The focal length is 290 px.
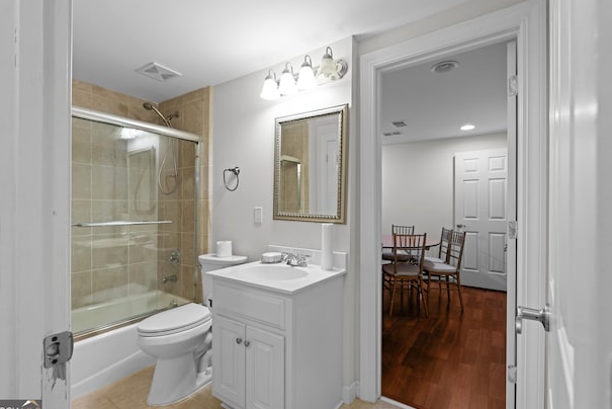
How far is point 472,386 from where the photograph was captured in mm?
1989

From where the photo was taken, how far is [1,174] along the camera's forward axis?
46cm

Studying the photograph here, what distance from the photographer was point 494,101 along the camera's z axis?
319 centimetres

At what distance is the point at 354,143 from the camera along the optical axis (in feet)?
6.18

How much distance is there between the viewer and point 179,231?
2.69 metres

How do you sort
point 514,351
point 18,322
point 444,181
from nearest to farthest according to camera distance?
point 18,322
point 514,351
point 444,181

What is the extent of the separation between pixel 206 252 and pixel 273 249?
811 mm

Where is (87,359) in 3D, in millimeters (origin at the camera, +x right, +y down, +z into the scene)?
(-1468, 1042, 1908)

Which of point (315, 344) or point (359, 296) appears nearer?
point (315, 344)

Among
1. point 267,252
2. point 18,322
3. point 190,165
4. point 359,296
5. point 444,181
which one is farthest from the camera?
point 444,181

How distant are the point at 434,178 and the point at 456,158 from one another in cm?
48

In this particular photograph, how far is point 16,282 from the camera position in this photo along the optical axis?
0.47m

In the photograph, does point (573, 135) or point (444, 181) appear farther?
point (444, 181)

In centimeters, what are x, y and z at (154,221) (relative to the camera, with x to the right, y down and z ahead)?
(-137, 15, 258)

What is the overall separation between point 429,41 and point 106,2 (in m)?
1.82

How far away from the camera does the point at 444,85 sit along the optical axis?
110 inches

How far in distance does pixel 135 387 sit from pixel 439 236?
4.68m

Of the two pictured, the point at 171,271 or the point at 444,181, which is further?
the point at 444,181

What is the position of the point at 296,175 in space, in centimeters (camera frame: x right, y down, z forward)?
(-7, -21, 213)

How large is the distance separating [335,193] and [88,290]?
2.16 metres

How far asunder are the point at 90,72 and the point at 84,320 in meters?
1.97

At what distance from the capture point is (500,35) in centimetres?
153

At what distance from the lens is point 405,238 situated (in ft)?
12.0
